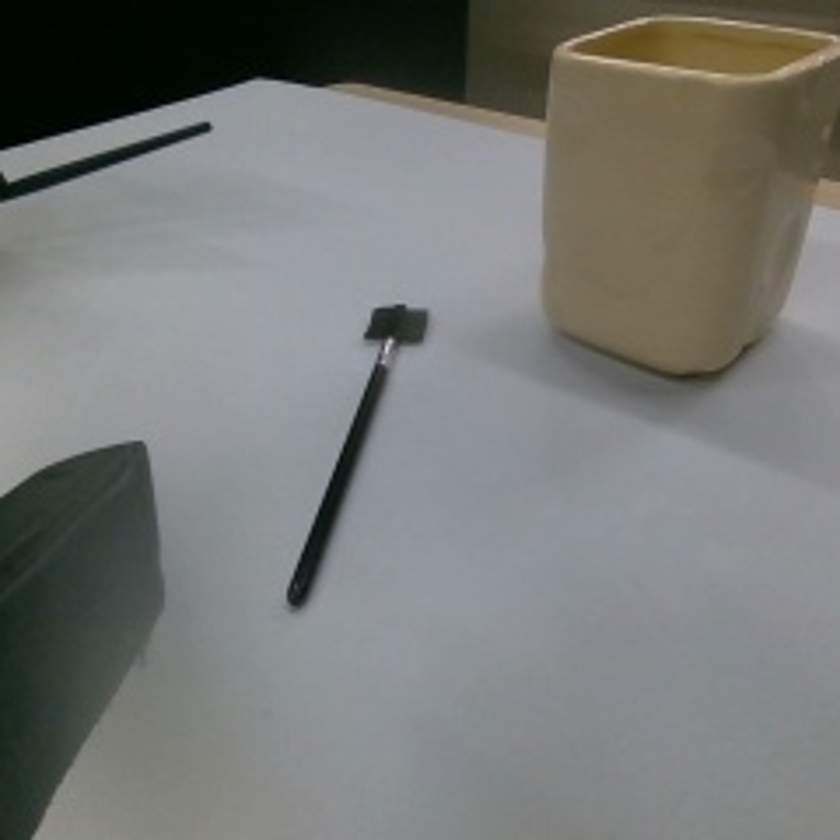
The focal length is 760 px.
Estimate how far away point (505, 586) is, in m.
0.213
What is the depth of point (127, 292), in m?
0.361
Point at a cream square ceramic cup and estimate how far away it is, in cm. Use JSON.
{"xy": [684, 183], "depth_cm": 24.0}
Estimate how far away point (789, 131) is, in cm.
23.4
